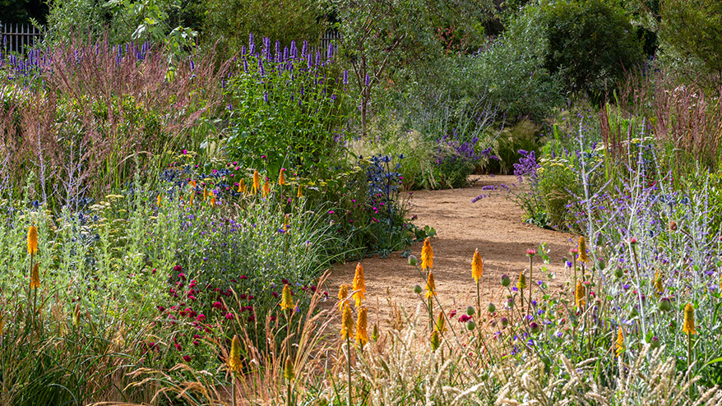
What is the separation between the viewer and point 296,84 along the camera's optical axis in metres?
6.56

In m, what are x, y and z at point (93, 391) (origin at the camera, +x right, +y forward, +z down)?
(-1.01, 2.88, 0.71)

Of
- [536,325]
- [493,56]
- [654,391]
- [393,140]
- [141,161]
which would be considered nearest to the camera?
[654,391]

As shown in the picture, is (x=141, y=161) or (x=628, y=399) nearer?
(x=628, y=399)

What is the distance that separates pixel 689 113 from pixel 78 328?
5658mm

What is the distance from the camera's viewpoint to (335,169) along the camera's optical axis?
665 cm

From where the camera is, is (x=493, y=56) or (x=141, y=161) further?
(x=493, y=56)

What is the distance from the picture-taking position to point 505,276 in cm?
238

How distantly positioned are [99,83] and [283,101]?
60.1 inches

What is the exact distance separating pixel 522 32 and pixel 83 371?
1339cm

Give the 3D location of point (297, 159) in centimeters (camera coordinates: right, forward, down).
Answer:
(-55, 656, -38)

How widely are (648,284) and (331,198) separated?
13.4 feet

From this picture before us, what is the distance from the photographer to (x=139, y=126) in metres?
5.90

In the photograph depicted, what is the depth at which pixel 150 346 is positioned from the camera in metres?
3.31

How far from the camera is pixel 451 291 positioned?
4.93m

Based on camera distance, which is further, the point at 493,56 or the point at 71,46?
the point at 493,56

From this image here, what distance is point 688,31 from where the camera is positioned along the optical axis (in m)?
10.5

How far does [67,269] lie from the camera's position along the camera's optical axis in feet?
11.7

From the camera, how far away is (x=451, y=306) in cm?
428

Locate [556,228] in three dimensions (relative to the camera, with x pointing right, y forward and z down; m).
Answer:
(1.94, 7.38, 0.26)

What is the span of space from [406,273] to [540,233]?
7.03ft

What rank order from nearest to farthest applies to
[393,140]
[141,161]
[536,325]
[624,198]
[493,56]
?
1. [536,325]
2. [624,198]
3. [141,161]
4. [393,140]
5. [493,56]

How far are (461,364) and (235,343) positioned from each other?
3.53ft
